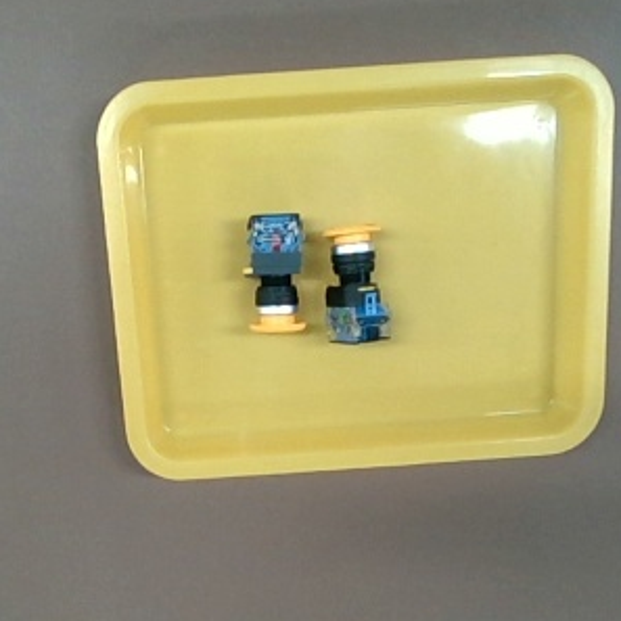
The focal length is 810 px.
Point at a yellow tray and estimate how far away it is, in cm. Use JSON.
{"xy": [477, 157], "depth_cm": 54.7}
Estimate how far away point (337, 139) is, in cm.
54.4
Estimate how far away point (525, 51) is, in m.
0.530
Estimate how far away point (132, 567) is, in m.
0.612
